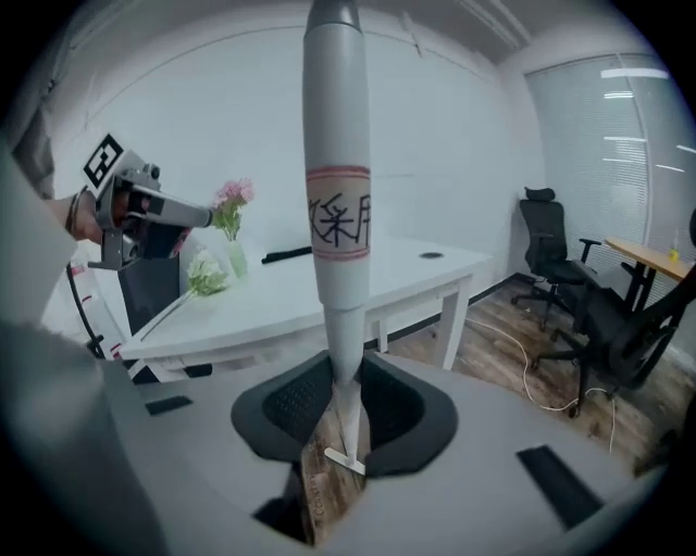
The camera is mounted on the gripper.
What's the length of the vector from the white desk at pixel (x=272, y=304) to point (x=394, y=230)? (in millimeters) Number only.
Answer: 790
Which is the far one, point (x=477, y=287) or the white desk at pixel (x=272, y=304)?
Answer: point (x=477, y=287)
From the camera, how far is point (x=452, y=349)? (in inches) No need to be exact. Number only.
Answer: 18
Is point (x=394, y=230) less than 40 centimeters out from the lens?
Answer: no
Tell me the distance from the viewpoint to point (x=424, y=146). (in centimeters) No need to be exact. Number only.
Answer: 80
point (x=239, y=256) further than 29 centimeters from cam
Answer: yes
